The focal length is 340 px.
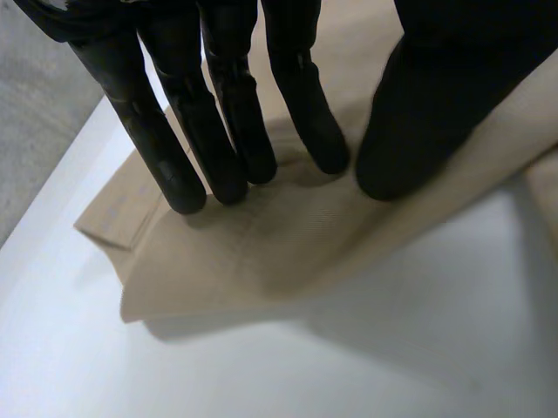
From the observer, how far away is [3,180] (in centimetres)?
46.0

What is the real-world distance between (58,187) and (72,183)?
39 millimetres

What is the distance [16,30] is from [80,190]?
0.872ft

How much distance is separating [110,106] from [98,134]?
6.3 cm

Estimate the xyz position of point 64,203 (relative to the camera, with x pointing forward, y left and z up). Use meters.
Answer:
(0.394, 0.250, 0.010)

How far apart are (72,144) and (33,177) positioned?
0.070 meters

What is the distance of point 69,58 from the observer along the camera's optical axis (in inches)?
19.99

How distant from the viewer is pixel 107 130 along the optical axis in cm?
45.3

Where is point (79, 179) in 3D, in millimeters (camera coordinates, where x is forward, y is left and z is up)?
(413, 243, 39)

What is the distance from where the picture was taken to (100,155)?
0.416 m

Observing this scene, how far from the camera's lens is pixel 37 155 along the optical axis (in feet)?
1.594

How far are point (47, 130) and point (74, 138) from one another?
0.036m

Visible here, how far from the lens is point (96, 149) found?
438 mm

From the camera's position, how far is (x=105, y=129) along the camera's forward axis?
45.9 cm

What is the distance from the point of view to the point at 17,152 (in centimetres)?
46.9

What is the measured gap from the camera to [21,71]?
0.468 meters

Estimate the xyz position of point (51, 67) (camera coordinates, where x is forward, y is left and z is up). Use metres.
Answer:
(0.493, 0.331, 0.210)
